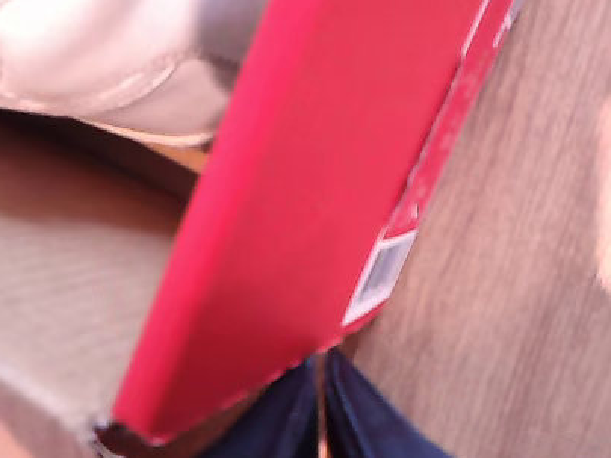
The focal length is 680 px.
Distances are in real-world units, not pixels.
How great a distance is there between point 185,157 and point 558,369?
11.5cm

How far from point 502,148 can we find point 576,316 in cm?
4.6

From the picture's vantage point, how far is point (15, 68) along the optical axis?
12.4 centimetres

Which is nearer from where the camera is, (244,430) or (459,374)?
(244,430)

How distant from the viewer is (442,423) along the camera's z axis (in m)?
0.183

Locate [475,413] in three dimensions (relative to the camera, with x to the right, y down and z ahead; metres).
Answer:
(0.045, 0.048, 0.180)

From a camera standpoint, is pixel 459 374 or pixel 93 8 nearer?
pixel 93 8

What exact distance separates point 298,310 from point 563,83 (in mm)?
100

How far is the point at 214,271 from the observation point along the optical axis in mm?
80

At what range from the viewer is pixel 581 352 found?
17.0 centimetres

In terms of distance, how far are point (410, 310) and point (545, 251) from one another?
38 millimetres

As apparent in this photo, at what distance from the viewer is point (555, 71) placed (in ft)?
0.558

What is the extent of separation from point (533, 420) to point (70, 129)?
0.508 ft

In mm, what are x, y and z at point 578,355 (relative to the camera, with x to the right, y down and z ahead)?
(67, 31, 170)

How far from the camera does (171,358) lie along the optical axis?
0.082 m

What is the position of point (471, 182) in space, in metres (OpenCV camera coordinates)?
(0.043, -0.012, 0.179)

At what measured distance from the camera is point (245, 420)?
0.101 m

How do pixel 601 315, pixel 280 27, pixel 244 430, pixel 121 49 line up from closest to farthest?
pixel 280 27 → pixel 244 430 → pixel 121 49 → pixel 601 315

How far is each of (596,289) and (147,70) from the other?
0.117m

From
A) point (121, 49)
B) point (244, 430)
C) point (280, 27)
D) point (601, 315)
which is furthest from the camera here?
point (601, 315)

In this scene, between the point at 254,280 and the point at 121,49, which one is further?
the point at 121,49

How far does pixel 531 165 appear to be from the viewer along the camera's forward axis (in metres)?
0.173

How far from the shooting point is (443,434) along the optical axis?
183 millimetres
